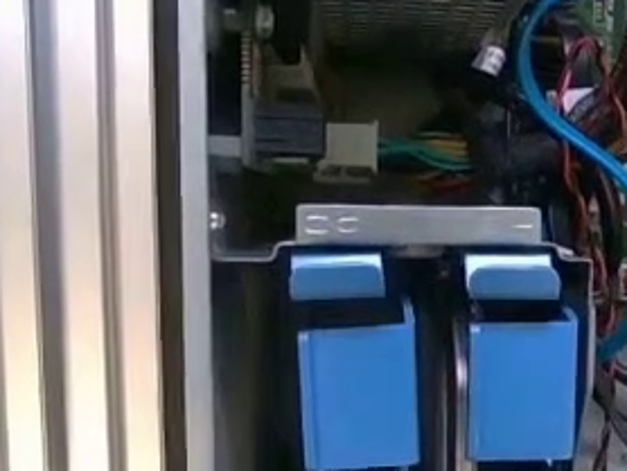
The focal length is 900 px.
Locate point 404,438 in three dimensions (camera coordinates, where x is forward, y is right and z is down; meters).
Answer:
(0.161, 0.017, 0.037)

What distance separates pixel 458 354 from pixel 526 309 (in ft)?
0.050

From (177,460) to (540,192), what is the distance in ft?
0.517

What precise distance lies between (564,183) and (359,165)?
0.055 meters

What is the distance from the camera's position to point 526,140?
9.24 inches

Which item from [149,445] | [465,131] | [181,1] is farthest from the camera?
[149,445]

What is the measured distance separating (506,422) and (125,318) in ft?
0.600

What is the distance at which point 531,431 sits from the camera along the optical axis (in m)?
0.159

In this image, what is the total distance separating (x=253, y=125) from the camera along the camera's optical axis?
0.176 meters

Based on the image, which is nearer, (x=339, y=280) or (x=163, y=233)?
(x=339, y=280)

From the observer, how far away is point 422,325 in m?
0.171

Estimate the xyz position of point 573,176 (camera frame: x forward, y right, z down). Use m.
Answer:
(0.221, 0.066, -0.015)

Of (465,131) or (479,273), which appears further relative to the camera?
(465,131)

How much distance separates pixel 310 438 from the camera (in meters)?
0.161

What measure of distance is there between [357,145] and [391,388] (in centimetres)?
7.1

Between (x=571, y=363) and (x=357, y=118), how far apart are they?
0.148 m

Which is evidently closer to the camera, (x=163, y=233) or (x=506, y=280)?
(x=506, y=280)

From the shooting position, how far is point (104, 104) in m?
0.315

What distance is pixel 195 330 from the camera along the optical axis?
149 mm

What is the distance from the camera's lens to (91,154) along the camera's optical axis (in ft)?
1.032

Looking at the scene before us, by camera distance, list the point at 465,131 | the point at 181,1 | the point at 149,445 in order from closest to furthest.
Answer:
the point at 181,1 → the point at 465,131 → the point at 149,445

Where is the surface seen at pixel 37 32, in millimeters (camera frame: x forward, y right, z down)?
(315, -87, -65)

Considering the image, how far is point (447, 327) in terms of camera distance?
0.561 ft
